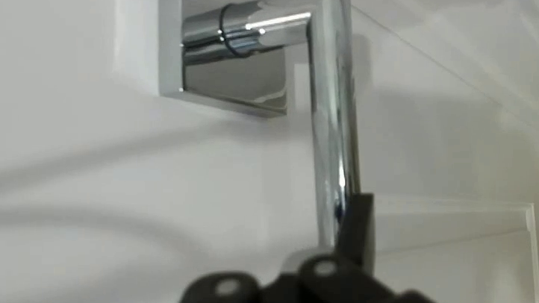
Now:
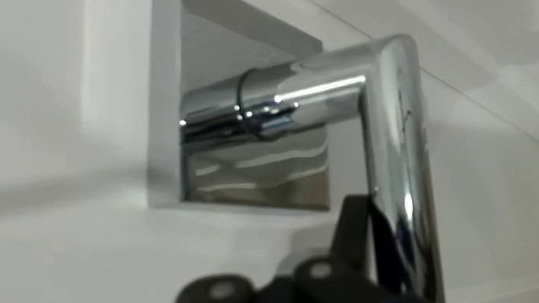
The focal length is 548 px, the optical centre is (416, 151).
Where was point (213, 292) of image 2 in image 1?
on the gripper
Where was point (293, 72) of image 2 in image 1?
[259, 7]
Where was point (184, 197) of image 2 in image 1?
[184, 89]
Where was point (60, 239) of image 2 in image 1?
[105, 109]
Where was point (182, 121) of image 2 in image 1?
[182, 38]
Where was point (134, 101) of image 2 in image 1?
[147, 21]
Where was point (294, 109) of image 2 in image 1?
[260, 34]
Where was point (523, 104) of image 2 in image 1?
[457, 52]
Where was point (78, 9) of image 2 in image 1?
out of view
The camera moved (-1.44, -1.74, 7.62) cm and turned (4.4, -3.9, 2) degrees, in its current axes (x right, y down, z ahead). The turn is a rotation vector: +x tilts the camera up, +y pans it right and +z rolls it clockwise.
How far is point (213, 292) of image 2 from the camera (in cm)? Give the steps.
Same point in image 1: it moves with the camera, so can't triangulate
Estimated depth ~ 10.4 cm
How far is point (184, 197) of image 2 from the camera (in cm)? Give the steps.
Same point in image 1: (184, 89)
Lens distortion: small
With the camera's turn undone = (184, 89) rotated by (-4.4, 3.9, -2) degrees = (227, 140)
Parallax in y = 140 - 197 = -57 px
Pixels from centre = 140 - 151 = -11 px
Depth = (focal length * move down - pixels from centre * move ahead) / parallax = (548 * (-1.74) - (-11) * 7.62) / (-57) = (-953.52 - (-83.82)) / (-57) = -869.7 / (-57) = 15.3 cm
